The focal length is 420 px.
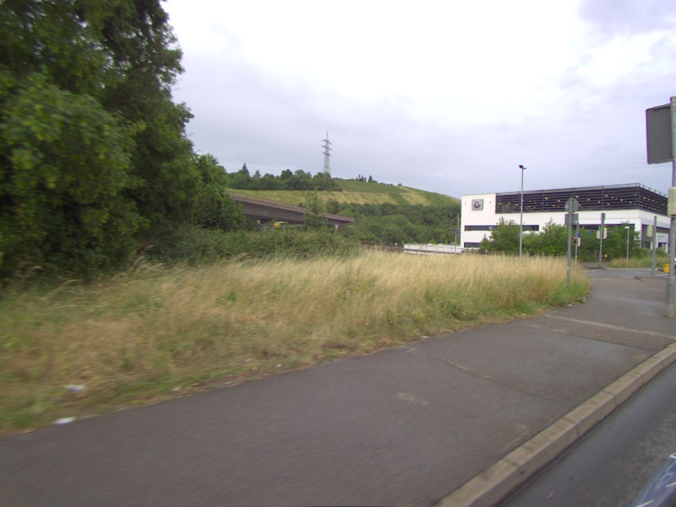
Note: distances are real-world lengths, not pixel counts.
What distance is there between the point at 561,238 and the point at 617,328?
44.9m

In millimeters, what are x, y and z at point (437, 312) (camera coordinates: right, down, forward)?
(1680, 953, 7071)

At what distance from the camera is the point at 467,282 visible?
31.1ft

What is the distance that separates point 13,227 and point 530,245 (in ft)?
159

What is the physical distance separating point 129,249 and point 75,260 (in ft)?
10.4

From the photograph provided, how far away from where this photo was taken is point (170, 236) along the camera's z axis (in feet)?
56.0

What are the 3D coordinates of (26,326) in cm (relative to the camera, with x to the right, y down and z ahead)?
(-329, 75, 451)

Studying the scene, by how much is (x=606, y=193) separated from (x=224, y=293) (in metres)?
86.7

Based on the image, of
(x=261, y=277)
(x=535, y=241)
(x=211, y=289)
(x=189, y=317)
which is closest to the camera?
(x=189, y=317)

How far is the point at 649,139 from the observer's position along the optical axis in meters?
9.50

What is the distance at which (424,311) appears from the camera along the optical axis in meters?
6.90

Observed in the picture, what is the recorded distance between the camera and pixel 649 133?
954 centimetres

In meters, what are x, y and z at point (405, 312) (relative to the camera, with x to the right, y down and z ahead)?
(1.12, 0.94, 6.97)

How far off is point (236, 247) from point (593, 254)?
48.6 meters

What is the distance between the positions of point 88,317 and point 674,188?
11.3 meters

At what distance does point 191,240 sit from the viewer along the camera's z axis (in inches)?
617

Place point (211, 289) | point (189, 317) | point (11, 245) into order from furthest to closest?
point (211, 289) > point (11, 245) > point (189, 317)

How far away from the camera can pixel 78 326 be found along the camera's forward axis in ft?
17.6

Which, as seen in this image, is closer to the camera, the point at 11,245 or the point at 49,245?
the point at 11,245

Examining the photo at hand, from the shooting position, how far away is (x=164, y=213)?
14.4m

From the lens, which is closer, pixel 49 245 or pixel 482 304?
pixel 482 304

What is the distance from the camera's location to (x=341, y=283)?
30.6 feet
